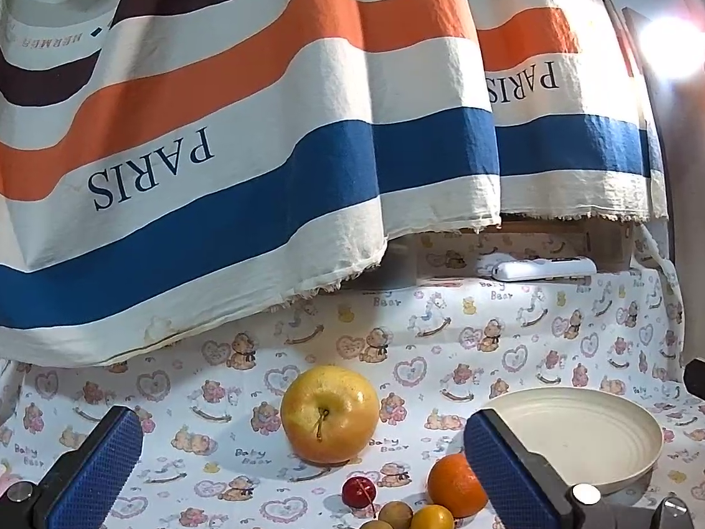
The bear-print cloth at (217, 483): which way does the yellow apple have to move to get there, right or left?
left

In this gripper camera view, is the yellow apple too wide to fit between fingers that open to 10 cm? Write 1 for yes and 0 for no.
0

